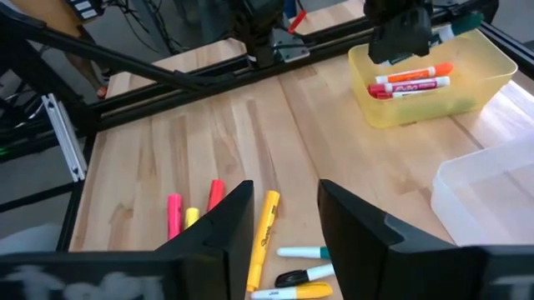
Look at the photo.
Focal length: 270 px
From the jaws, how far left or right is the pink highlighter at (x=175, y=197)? 13.7 cm left
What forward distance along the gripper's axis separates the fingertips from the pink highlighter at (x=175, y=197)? about 23.7 cm
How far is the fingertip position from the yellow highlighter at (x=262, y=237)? about 23.2 cm
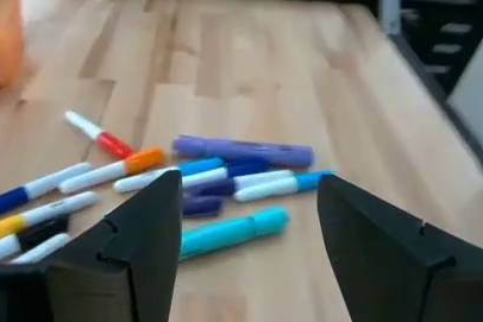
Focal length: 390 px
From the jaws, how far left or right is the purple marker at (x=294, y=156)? 5.3 cm right
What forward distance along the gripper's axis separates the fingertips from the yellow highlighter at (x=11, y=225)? about 12.0 cm
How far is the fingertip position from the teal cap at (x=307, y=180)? about 22.0 cm
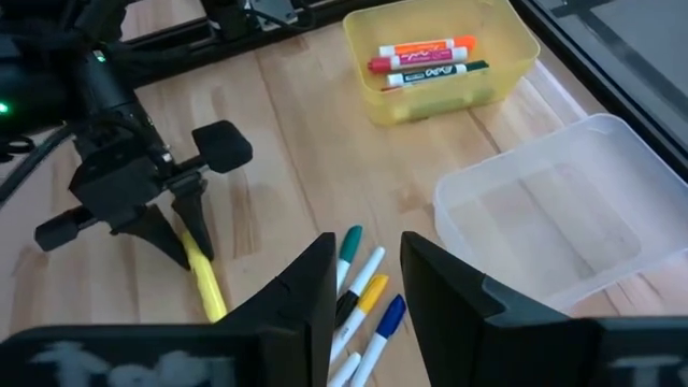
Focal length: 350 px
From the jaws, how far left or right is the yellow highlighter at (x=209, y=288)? 13.3 cm left
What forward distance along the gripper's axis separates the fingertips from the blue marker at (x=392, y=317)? about 15.0 cm
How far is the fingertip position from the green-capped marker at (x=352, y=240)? about 23.1 cm
